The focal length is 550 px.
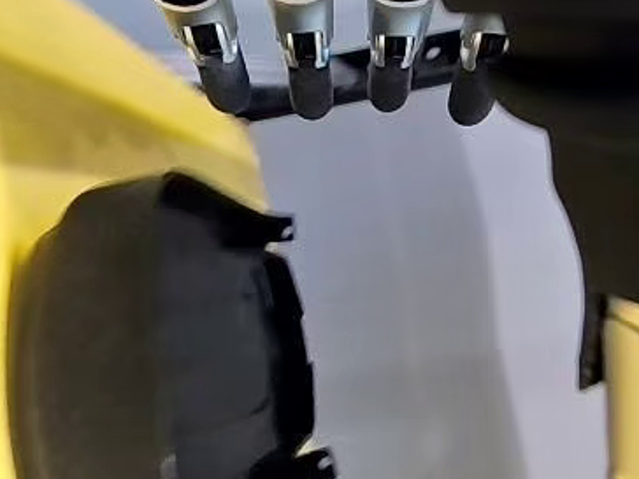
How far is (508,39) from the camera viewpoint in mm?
65

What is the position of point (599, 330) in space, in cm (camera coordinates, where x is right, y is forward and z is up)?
(3.8, 7.5, -1.2)

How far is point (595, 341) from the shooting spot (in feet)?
0.249

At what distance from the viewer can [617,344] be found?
7.2cm

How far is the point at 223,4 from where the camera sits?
5.77 inches

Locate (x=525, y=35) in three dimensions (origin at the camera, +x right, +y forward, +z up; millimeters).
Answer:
(23, 61, 23)

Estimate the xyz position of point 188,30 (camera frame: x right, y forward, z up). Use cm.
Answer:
(-3.4, 14.6, 5.4)

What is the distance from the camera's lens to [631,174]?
0.061 metres

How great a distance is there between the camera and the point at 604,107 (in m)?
0.057

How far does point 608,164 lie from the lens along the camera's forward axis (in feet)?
0.204

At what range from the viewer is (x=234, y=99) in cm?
17.5

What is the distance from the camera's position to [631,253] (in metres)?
0.065
